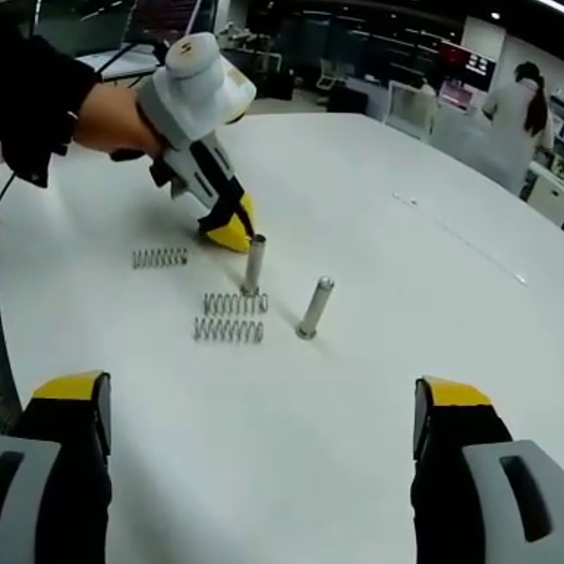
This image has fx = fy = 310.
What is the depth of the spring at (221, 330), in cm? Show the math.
Physical size ≈ 5.5 cm
Edges: (193, 328), (262, 333)
Size in pixels = sqrt((262 - 193)^2 + (333 - 328)^2) = 69 px
Depth = focal length * physical size / size in pixels = 310 * 5.5 / 69 = 24.7 cm
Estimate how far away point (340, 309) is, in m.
0.274
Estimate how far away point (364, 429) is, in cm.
18.1
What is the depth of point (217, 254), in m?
0.312
